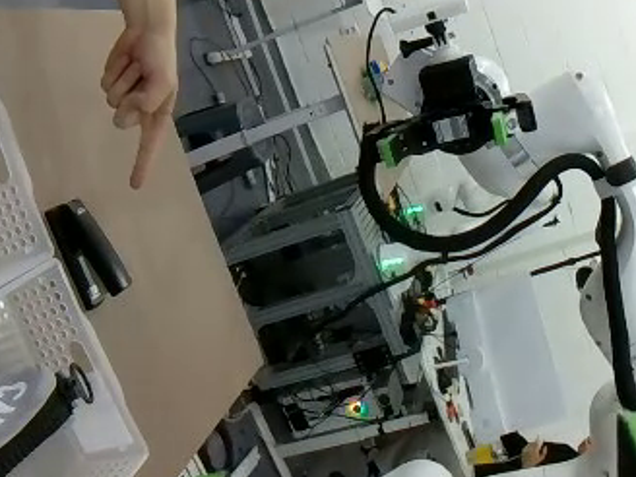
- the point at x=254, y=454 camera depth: 277.9 centimetres
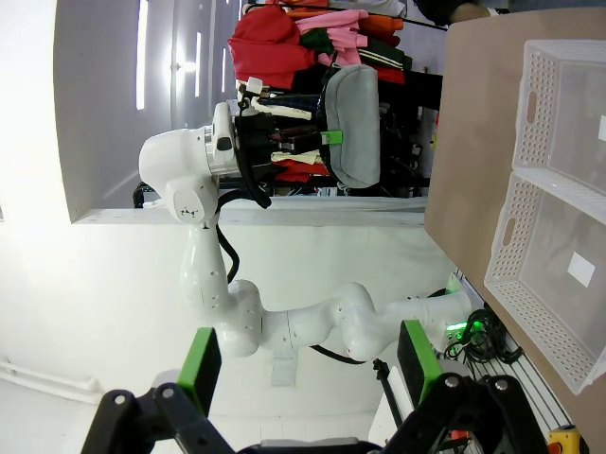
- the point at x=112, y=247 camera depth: 195.5 centimetres
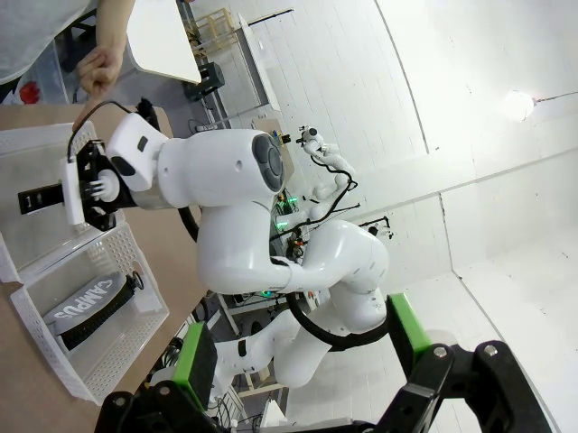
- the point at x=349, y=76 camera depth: 363.3 centimetres
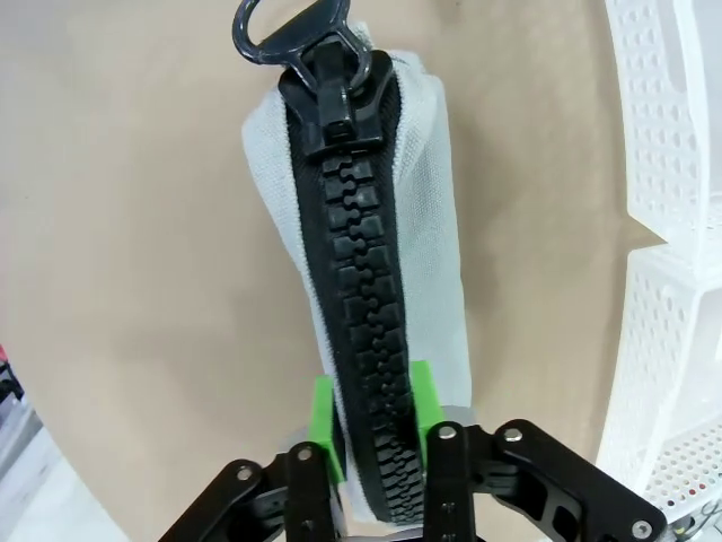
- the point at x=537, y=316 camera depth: 21.9 centimetres
